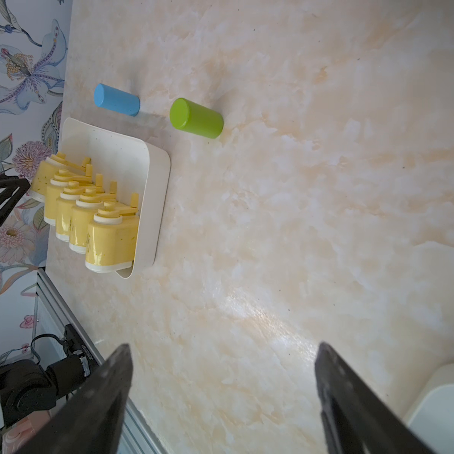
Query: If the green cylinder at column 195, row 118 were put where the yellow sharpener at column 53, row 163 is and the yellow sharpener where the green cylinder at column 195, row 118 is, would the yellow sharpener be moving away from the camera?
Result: No.
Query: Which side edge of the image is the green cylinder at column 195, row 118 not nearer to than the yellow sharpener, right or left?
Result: Left.
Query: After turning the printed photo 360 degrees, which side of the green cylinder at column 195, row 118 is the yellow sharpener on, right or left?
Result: Left.
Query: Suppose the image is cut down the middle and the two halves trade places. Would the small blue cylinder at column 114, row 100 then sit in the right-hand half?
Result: Yes.
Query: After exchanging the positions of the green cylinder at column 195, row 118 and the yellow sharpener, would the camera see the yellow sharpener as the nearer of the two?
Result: Yes.
